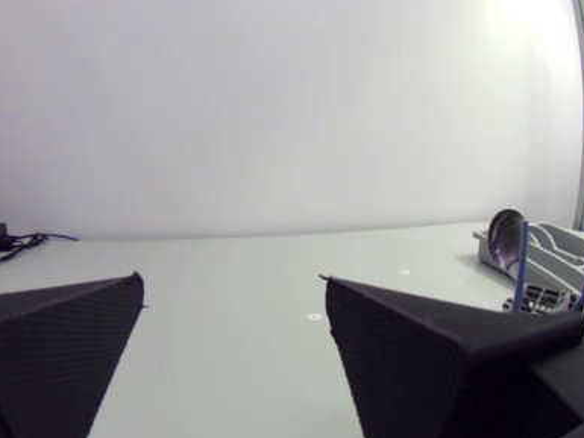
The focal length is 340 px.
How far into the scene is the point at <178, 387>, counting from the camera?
about 31.2 centimetres
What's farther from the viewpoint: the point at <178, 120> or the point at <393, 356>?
the point at <178, 120>
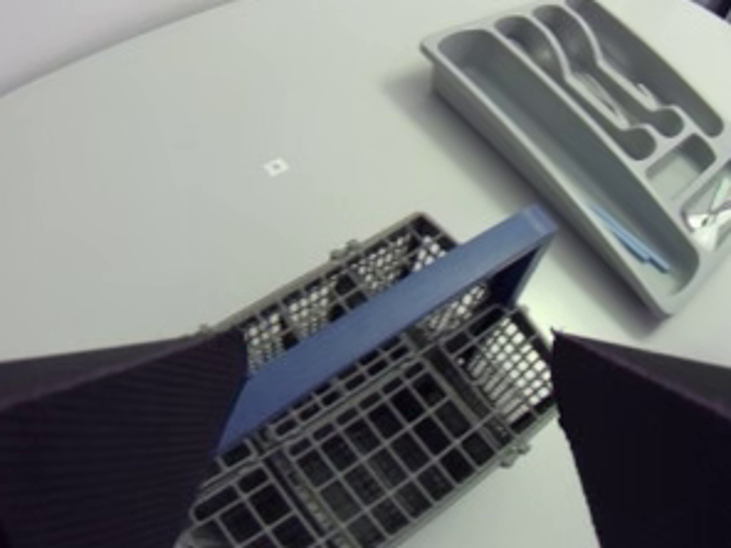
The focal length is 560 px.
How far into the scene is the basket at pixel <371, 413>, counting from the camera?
about 28.8 centimetres
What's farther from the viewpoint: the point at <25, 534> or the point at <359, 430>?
the point at <359, 430>
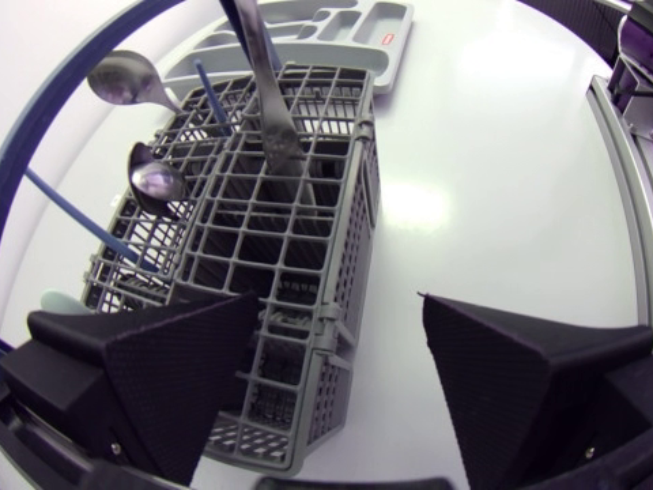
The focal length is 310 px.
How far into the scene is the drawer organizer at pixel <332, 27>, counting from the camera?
about 39.2 centimetres
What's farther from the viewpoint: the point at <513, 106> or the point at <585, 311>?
the point at <513, 106>
